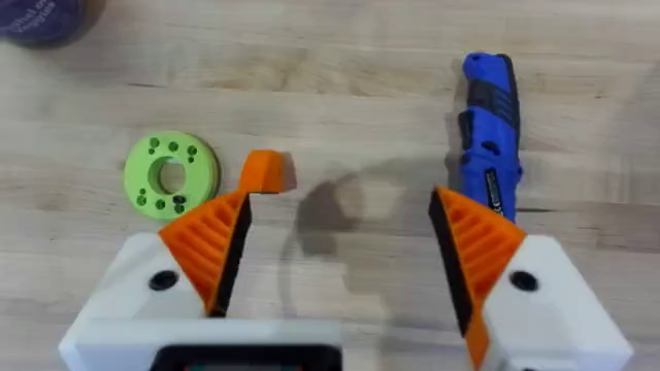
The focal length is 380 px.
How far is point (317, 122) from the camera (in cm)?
38.2
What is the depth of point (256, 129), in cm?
38.5
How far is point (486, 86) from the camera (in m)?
0.342
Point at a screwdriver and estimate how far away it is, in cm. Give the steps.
Pixel: (491, 129)
Edges: (460, 136), (518, 137)
Apparent span = sqrt((518 - 460)^2 + (137 - 136)^2) = 58 px
True span ≈ 5.0 cm
Distance from the camera = focal length * true span / apparent span = 380 * 5.0 / 58 = 32.8 cm
